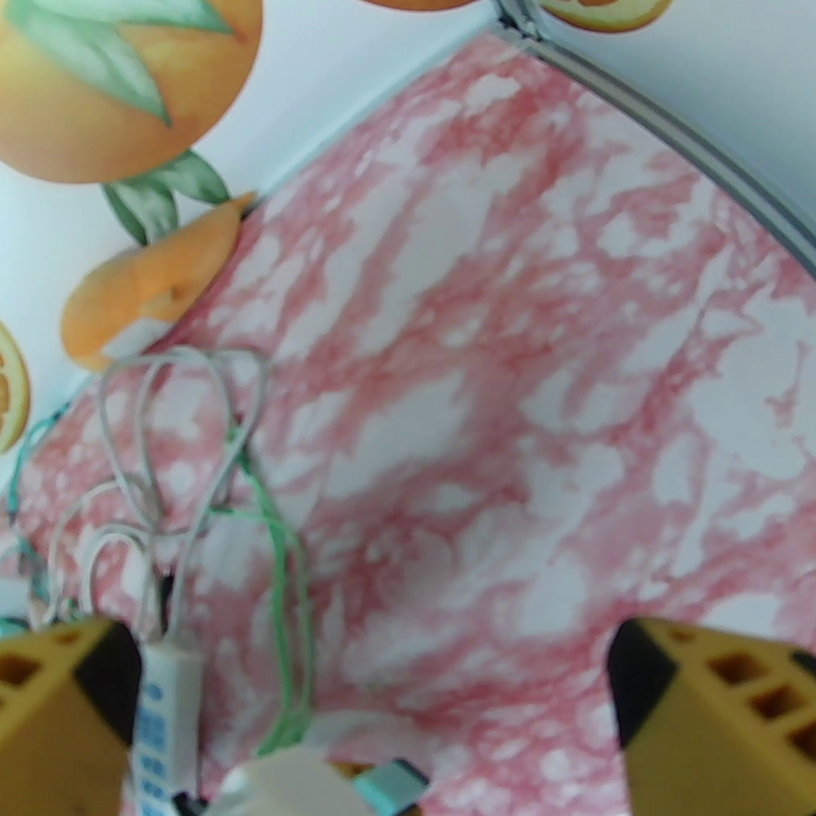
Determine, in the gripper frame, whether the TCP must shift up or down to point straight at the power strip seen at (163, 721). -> down
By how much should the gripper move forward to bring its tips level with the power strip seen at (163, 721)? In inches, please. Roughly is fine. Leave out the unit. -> 5
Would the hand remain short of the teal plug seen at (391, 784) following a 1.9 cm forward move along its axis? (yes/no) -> yes
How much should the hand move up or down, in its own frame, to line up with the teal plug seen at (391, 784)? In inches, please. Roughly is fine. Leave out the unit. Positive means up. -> -7
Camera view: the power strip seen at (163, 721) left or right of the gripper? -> left
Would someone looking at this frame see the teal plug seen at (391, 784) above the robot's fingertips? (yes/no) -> no
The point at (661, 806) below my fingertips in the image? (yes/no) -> yes
